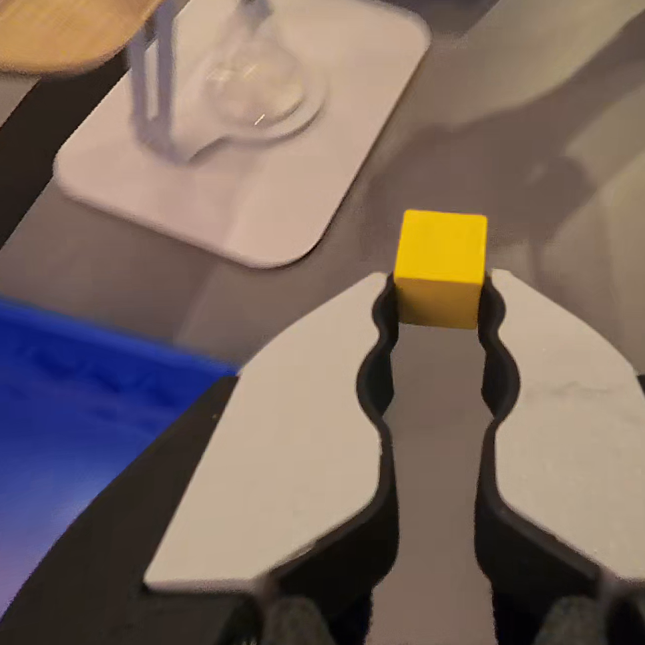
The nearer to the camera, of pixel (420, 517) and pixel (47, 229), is pixel (420, 517).
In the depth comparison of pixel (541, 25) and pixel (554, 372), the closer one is pixel (554, 372).
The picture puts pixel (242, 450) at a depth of 3.3 inches.
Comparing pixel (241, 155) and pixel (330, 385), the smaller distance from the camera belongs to pixel (330, 385).
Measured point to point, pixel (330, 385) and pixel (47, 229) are 12.0 inches apart.
